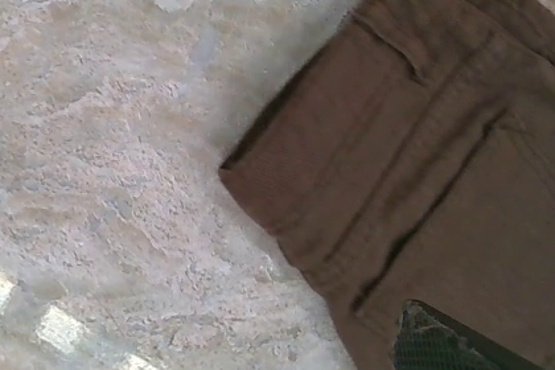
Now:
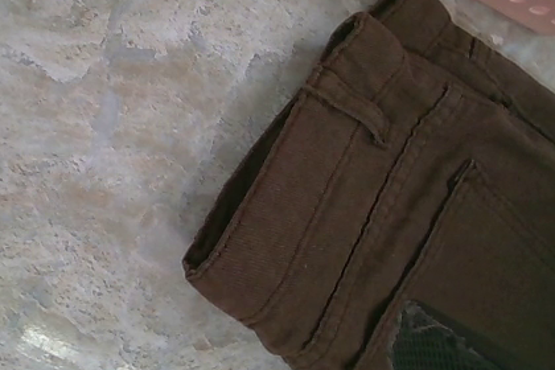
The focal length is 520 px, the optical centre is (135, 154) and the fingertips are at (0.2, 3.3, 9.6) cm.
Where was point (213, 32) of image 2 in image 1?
out of view
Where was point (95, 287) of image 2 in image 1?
[172, 206]
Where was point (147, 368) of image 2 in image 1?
[209, 290]
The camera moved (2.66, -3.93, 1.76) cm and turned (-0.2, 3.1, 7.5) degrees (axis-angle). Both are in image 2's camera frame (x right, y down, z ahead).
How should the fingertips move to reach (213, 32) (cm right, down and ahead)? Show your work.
In image 1: out of view, so can't triangulate
Depth by eye: about 25.4 cm
Right of the camera = (x - centre x) * depth / focal length = (213 - 135) * 25.4 / 520 = 3.8 cm
Down from the camera = (y - centre y) * depth / focal length = (32 - 154) * 25.4 / 520 = -6.0 cm
From the fingertips = (right, down, depth) - fingertips = (3.8, -6.0, 25.4) - (0.2, 3.3, 9.6) = (3.6, -9.3, 15.8) cm
Is that point where the fingertips would close? no
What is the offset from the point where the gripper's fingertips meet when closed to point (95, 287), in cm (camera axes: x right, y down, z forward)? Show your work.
In image 1: (172, 206)
Lens distortion: small
Corrected for the turn = (172, 206) rotated by (0.2, -3.1, -7.5) degrees = (150, 201)
Shift in y = 201 - 287 = -86 px
Pixels from centre = 201 - 154 = 47 px
Depth = (focal length * move down - pixels from centre * move ahead) / shift = (520 * (-3.93) - 47 * 1.76) / (-86) = (-2043.6 - 82.72) / (-86) = -2126.32 / (-86) = 24.7 cm
Right of the camera = (x - centre x) * depth / focal length = (95 - 135) * 24.7 / 520 = -1.9 cm
Down from the camera = (y - centre y) * depth / focal length = (287 - 154) * 24.7 / 520 = 6.3 cm
From the fingertips = (right, down, depth) - fingertips = (-1.9, 6.3, 24.7) - (0.2, 3.3, 9.6) = (-2.1, 3.0, 15.1) cm
Is that point where the fingertips would close? no
